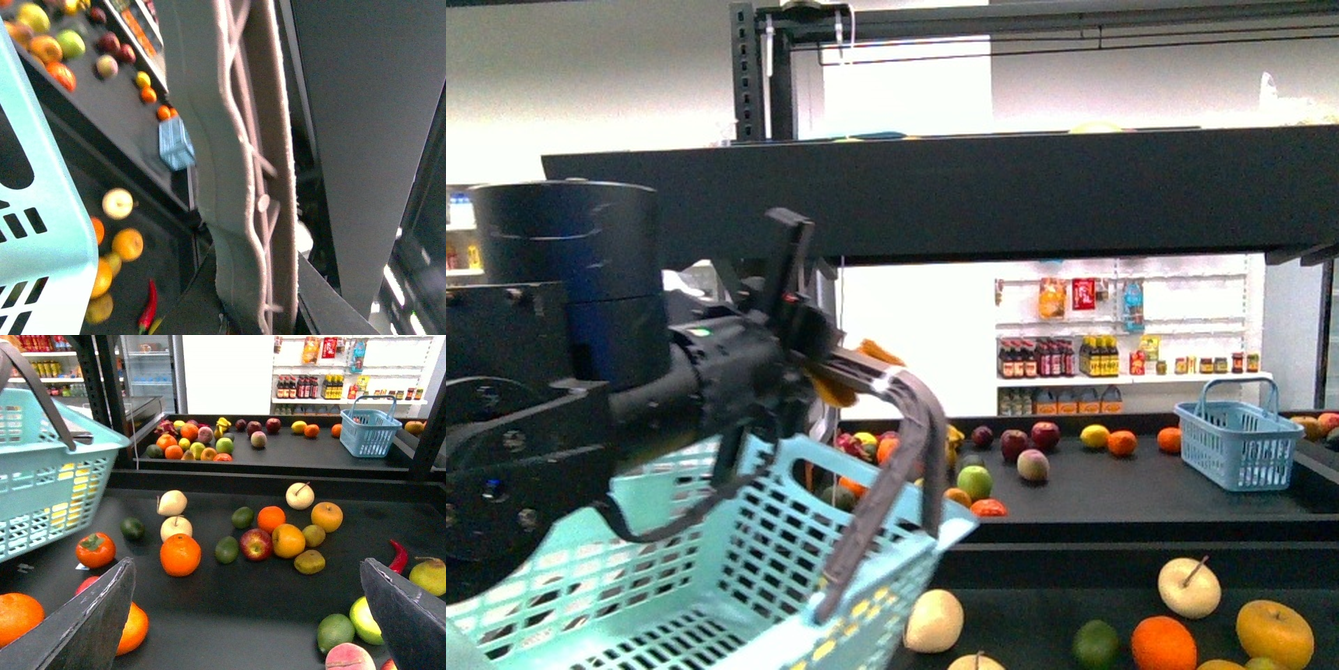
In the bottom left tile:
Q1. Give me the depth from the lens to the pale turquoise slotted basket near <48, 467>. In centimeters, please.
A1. 39.9cm

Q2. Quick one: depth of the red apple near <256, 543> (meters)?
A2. 0.663m

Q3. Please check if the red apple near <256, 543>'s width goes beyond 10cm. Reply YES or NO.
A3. NO

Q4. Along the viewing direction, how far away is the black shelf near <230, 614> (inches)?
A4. 22.1in

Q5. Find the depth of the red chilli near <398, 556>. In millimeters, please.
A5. 669mm

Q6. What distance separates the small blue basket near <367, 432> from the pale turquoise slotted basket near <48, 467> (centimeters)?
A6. 124.6cm

